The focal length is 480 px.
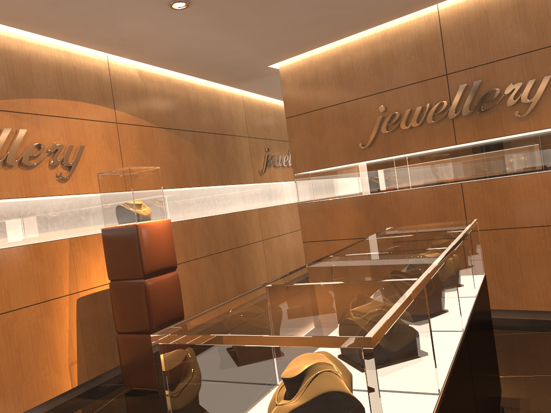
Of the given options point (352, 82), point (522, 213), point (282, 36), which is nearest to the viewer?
point (522, 213)

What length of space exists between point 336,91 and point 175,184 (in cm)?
228

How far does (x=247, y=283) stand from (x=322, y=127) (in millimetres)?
2603

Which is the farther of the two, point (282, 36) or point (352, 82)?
point (352, 82)

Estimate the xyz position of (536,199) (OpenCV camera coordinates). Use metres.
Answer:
(2.52, -0.07, 4.61)

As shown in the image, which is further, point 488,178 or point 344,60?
point 344,60

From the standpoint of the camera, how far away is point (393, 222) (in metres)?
5.55

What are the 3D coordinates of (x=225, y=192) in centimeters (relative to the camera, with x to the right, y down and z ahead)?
(-72, -20, 685)

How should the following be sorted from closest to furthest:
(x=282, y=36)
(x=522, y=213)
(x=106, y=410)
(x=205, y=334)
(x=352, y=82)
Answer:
(x=205, y=334)
(x=106, y=410)
(x=522, y=213)
(x=282, y=36)
(x=352, y=82)

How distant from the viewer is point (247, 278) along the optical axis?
7102 mm

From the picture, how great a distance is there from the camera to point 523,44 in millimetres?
4555

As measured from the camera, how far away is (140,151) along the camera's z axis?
5416 millimetres

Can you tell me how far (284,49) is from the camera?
224 inches

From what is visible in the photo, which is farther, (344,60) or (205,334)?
(344,60)

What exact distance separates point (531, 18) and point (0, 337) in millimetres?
5434

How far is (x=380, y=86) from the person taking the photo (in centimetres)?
548

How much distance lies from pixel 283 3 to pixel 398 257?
3194mm

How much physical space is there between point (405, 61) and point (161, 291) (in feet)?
11.6

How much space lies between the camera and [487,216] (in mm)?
4895

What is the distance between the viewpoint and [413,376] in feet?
4.04

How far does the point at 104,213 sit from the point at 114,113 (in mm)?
1335

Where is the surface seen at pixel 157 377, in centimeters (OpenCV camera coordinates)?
(-31, 45, 125)

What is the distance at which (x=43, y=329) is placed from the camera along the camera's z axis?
4.12 meters
